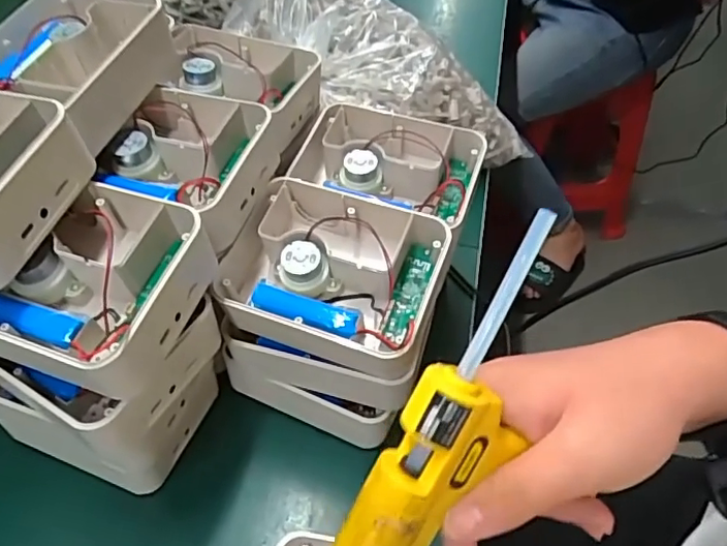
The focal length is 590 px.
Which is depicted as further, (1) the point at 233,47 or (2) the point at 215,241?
(1) the point at 233,47

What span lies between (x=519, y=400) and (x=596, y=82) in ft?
3.757

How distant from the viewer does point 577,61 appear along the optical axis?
47.10 inches

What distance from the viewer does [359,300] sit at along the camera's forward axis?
14.91 inches

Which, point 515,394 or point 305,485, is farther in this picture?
point 305,485

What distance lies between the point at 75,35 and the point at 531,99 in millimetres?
1027

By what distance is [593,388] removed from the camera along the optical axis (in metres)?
0.273

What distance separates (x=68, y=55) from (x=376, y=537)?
0.332 meters

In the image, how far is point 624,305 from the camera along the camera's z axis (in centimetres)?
162.9

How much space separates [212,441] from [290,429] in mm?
55

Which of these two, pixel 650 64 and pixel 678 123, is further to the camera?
pixel 678 123

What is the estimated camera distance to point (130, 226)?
343 mm

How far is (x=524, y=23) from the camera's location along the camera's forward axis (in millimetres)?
1415

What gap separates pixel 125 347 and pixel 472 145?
0.287m

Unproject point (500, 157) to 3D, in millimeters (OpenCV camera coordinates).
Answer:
(141, -119, 621)

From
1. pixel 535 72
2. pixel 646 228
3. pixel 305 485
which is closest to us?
pixel 305 485

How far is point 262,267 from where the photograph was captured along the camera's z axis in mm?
393

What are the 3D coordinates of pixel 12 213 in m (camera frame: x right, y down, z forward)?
(-0.167, -0.028, 0.274)

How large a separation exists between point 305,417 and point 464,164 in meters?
0.221

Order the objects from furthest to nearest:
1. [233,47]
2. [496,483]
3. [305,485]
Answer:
[233,47] → [305,485] → [496,483]

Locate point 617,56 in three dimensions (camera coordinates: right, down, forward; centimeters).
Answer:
(51.1, -43.7, 121.9)

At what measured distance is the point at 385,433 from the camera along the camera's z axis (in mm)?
406

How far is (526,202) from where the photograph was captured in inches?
55.53
